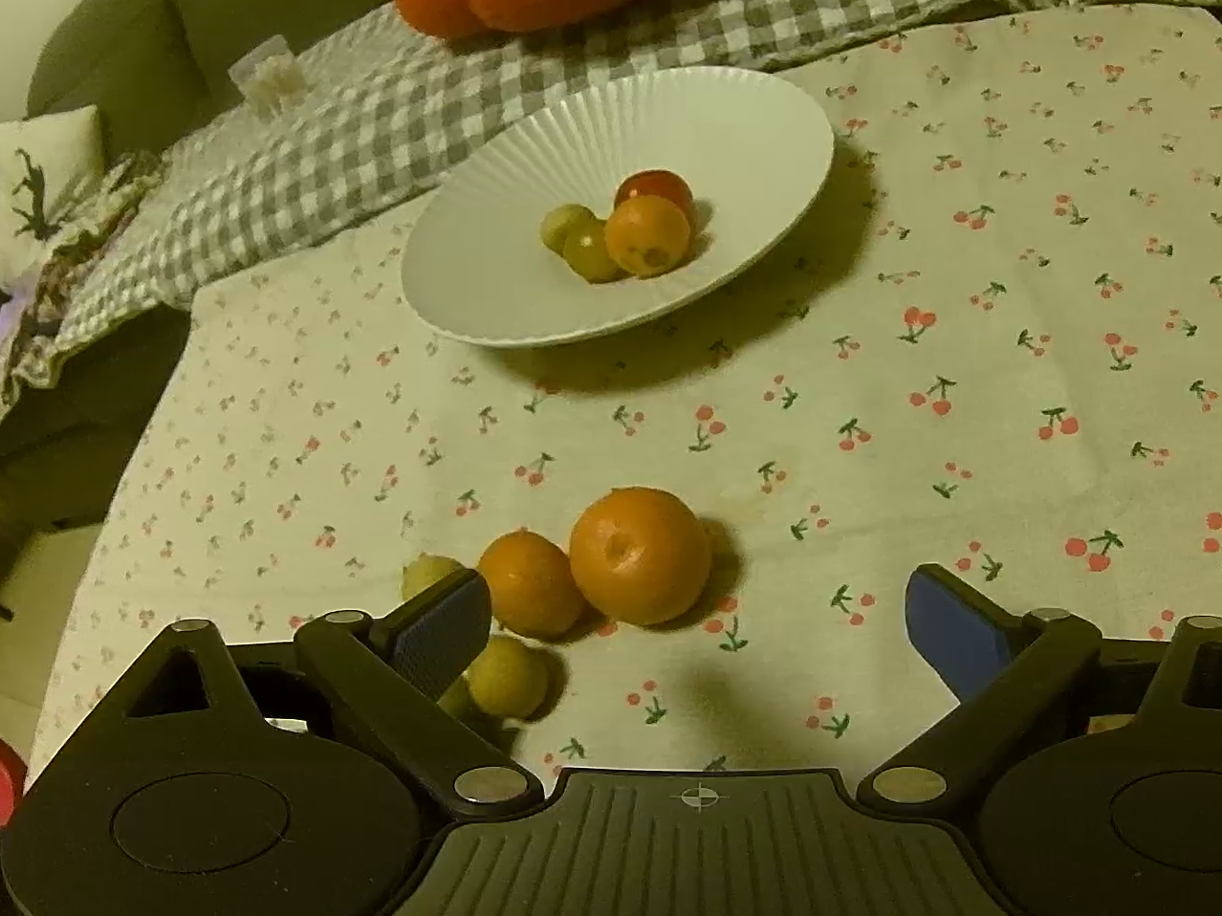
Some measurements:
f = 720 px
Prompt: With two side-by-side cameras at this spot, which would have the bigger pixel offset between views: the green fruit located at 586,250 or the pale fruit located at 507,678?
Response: the pale fruit

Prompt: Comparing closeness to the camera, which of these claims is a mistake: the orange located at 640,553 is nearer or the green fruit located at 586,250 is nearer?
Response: the green fruit is nearer

